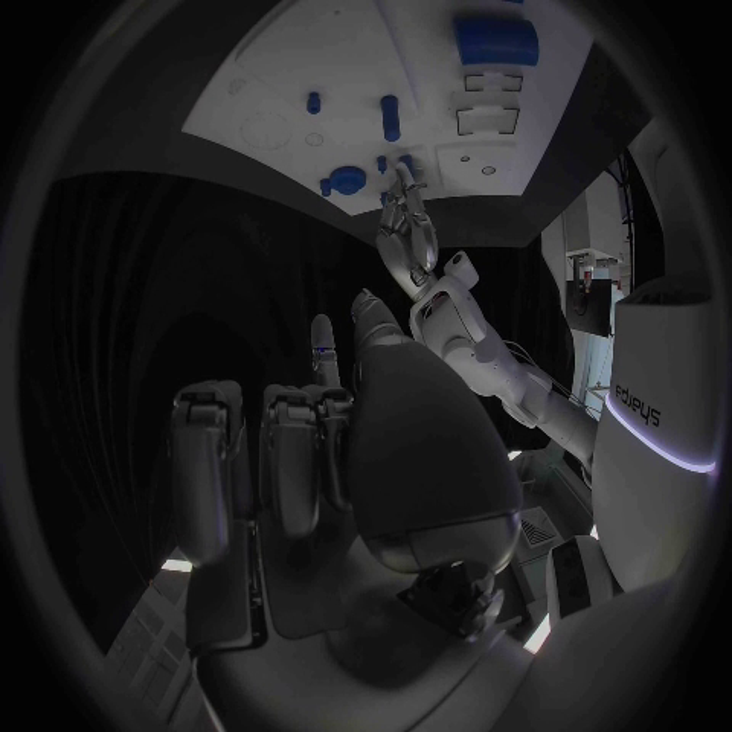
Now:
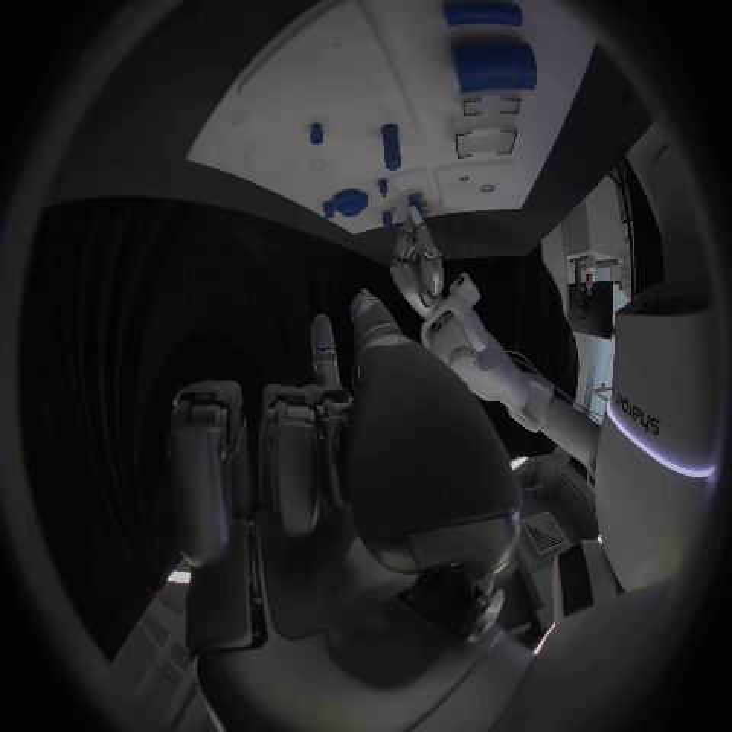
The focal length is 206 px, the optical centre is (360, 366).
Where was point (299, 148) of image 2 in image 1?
[296, 120]
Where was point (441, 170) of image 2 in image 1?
[441, 148]
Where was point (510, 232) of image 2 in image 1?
[510, 220]
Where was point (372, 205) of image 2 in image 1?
[371, 183]
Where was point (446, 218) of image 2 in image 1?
[445, 202]
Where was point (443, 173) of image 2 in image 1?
[443, 152]
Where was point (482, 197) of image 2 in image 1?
[483, 180]
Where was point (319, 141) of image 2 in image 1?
[316, 110]
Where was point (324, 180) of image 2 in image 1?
[321, 155]
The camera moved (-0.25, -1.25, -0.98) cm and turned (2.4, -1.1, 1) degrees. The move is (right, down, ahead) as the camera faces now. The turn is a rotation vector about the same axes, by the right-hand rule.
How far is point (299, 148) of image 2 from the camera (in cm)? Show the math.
Same point in image 1: (296, 120)
Lens distortion: too large to triangulate
Estimated depth ≈ 19.0 cm
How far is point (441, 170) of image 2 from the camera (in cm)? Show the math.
Same point in image 1: (441, 148)
Lens distortion: too large to triangulate
Estimated depth ≈ 24.3 cm
